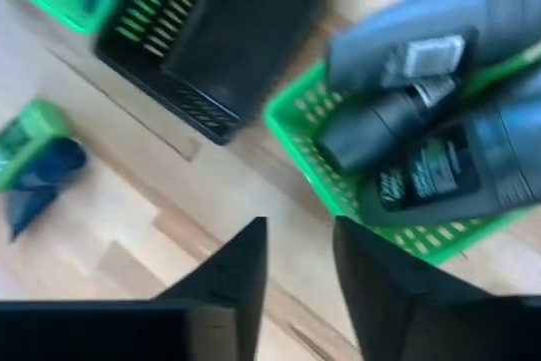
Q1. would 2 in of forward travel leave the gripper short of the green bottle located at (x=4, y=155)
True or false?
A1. true

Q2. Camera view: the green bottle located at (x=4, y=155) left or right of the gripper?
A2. left

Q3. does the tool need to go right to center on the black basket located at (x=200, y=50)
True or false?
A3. false

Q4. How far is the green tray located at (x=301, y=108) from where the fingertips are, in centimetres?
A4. 9.3 cm

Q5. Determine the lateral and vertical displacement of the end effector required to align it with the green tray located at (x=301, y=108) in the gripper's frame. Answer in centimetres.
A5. right by 0.4 cm / up by 2.8 cm

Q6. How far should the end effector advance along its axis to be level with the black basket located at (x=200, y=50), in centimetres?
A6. 16.2 cm

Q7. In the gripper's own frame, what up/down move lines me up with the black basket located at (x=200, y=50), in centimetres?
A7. up by 6.0 cm

